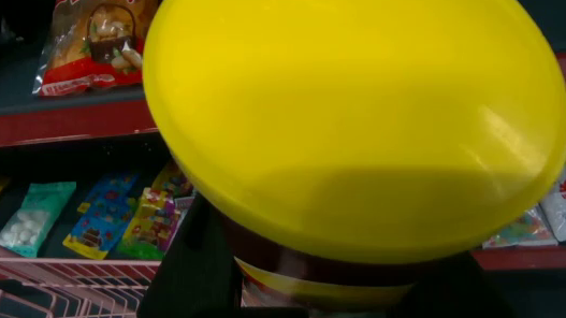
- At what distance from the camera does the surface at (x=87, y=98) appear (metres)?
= 0.420
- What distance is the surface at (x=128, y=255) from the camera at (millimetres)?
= 713
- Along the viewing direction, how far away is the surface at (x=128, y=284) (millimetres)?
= 562
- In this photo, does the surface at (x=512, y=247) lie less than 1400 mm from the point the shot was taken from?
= Yep.
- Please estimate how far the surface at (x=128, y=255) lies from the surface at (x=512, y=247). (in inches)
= 29.0
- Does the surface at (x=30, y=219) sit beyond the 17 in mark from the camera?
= Yep.
